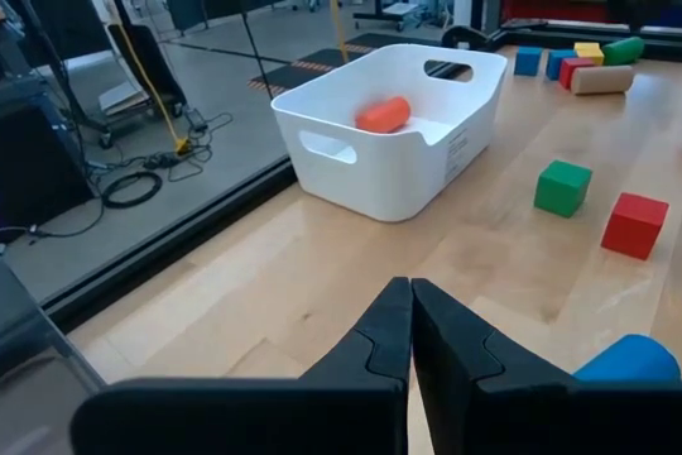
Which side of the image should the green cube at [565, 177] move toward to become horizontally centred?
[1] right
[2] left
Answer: [2]
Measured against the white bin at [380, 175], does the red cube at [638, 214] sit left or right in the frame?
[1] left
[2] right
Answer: [2]
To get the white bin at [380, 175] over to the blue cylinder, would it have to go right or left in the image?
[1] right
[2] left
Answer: [1]
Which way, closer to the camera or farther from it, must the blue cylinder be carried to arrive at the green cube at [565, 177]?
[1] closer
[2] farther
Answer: [2]
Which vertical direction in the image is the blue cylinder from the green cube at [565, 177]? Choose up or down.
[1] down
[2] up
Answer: [1]
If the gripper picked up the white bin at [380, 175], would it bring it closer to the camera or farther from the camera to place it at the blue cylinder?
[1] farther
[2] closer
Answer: [2]
